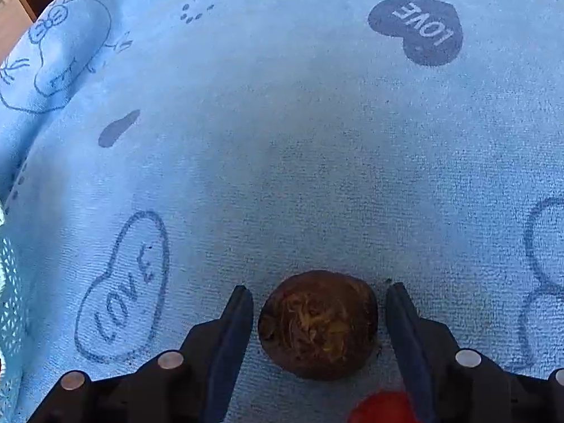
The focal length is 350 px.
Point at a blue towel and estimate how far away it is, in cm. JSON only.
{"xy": [378, 148], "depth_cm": 15.7}
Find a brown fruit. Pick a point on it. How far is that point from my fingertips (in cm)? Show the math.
Where the fingertips would meet: pixel (322, 299), depth ≈ 12.9 cm
Brown fruit: pixel (319, 324), depth ≈ 10.5 cm
Ahead = object depth - fingertip depth = 10.5 - 12.9 = -2.4 cm
Right of the fingertips ≈ -0.1 cm
Down from the fingertips ≈ 0.2 cm
Straight-line distance = √(ahead² + right² + down²) = √((-2.4)² + (-0.1)² + 0.2²) = 2.4 cm
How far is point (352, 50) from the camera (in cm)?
19.7
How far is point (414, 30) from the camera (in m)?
0.20
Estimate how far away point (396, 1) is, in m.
0.22
